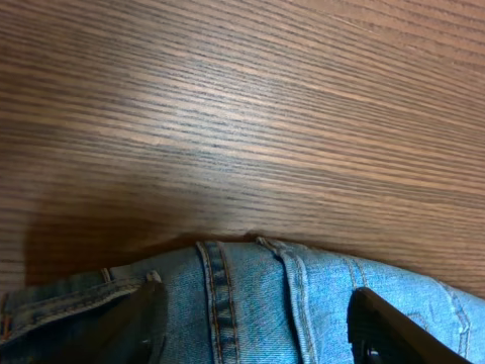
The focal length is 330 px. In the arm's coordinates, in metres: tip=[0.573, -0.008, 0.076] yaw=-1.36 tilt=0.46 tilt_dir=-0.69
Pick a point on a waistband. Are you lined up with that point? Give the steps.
Waistband: at (238, 265)
Going straight down, the gripper lands at: (209, 232)
Error right in the image ≈ 0.008 m
Error up in the image ≈ -0.010 m
Image right, in the arm's axes = (cos(yaw), sin(yaw)) = (cos(-1.36), sin(-1.36)) = (0.209, -0.978)
Image up, in the arm's axes = (-sin(yaw), cos(yaw)) = (0.978, 0.209)
Move = error right · image right + error up · image up = 0.008 · (0.209, -0.978) + (-0.010) · (0.978, 0.209) = (-0.008, -0.010) m
Target = tip + move = (0.573, -0.008) + (-0.008, -0.010) = (0.565, -0.018) m
Distance to move = √((-0.008)² + (-0.010)²) = 0.013 m
Lined up (within 0.02 m)? 0.013 < 0.02, so yes
